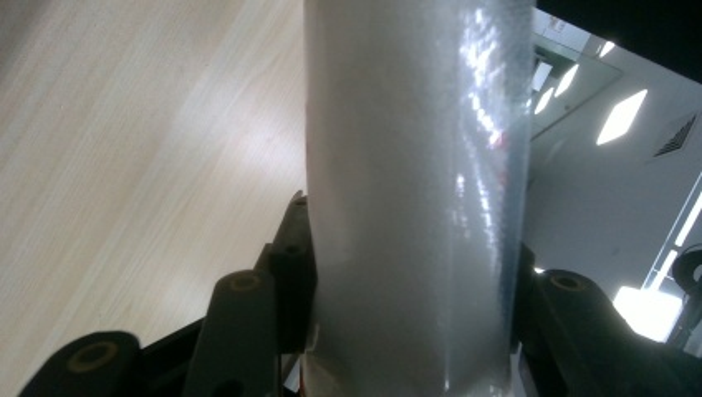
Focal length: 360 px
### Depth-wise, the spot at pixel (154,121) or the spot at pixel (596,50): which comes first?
spot at pixel (154,121)

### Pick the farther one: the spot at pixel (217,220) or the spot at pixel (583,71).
spot at pixel (583,71)

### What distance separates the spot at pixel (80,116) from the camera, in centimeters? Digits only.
17.3

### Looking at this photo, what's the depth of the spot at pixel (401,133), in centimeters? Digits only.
6.4

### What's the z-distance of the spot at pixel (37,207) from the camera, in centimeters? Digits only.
17.6

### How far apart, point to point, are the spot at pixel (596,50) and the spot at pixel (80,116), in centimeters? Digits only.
306.2

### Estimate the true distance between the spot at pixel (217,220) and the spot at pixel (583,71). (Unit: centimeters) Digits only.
291.1

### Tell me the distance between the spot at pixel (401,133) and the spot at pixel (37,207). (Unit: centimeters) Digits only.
19.9

